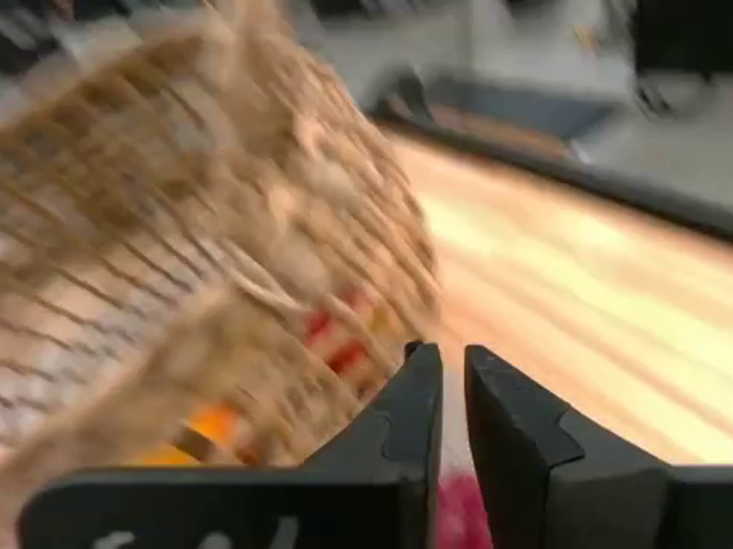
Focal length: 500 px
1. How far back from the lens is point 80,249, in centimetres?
Depth: 36.7cm.
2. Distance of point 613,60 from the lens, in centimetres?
253.2cm from the camera.
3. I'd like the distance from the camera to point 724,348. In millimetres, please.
I'd estimate 275mm.
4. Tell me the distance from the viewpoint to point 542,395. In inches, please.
Roughly 3.0in.
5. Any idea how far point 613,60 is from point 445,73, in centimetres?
roughly 97.6cm
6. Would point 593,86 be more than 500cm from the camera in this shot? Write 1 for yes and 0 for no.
0
